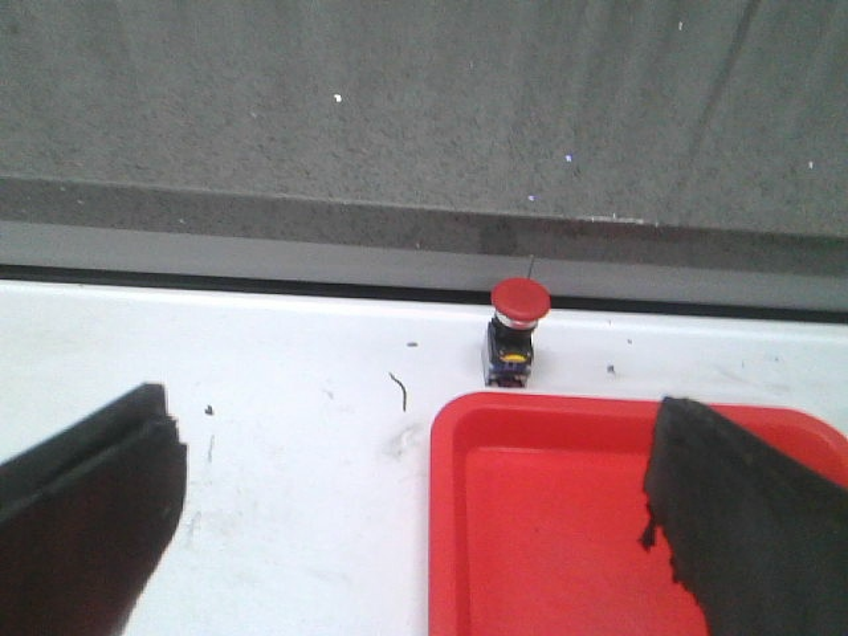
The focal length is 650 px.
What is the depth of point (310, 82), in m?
0.59
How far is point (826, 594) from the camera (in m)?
0.07
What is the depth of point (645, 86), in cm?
64.0
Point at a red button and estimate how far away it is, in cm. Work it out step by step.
Pixel: (520, 298)
Edge pixels: (492, 300), (549, 300)
Size in the image = 549 - 492 = 57 px
Actual size ≈ 3.7 cm
Distance from the camera = focal length · actual size / size in the image = 650 · 3.7 / 57 = 42.2 cm
